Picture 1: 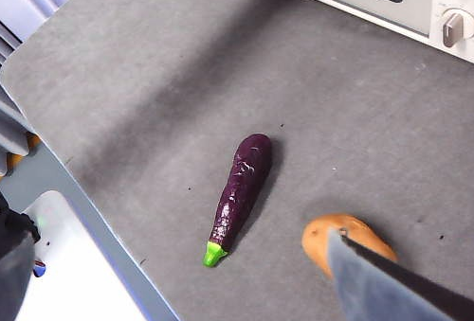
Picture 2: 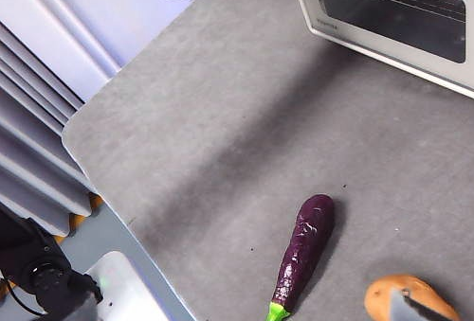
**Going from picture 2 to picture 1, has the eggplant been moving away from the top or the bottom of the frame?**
the bottom

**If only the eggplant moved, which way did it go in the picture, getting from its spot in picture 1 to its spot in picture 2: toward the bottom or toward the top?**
toward the bottom

